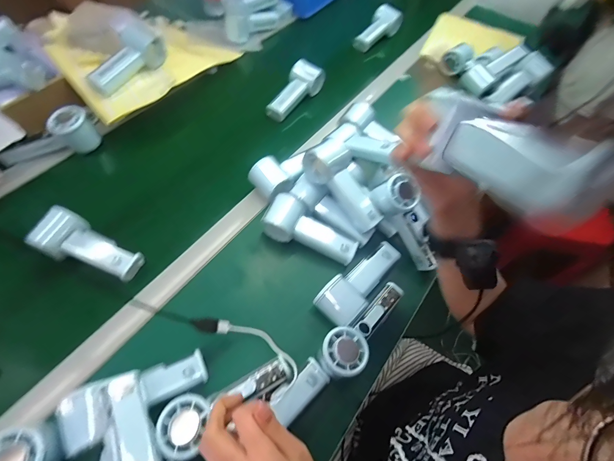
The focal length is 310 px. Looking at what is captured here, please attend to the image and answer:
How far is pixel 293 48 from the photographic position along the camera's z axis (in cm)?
104.0

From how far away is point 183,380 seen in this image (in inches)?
14.72

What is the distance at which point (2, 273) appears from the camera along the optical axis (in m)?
0.60

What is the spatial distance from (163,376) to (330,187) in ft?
1.12

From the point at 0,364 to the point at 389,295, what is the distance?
2.866ft

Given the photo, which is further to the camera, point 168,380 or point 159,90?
point 159,90

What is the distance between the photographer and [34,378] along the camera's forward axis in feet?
2.49

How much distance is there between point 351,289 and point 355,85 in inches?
34.14

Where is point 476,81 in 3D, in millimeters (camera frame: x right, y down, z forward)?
(392, -344, 720)

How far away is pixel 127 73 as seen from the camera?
56.7 centimetres

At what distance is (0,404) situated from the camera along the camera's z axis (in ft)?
2.29

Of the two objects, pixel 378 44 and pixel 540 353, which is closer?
pixel 540 353

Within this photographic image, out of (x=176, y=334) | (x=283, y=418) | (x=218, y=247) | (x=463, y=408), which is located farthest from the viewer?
(x=218, y=247)

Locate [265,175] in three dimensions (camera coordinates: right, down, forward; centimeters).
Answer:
(-7.2, -9.4, 53.7)

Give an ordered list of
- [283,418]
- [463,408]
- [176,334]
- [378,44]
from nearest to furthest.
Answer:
1. [463,408]
2. [283,418]
3. [176,334]
4. [378,44]

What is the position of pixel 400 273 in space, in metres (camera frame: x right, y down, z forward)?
(0.155, 0.071, 0.516)

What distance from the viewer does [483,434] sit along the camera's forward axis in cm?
26.9

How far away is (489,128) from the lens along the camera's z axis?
213 mm

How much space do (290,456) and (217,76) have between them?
2.497 ft

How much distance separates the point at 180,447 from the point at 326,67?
1131 mm

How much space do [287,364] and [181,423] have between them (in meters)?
0.13

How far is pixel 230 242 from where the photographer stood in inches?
19.24
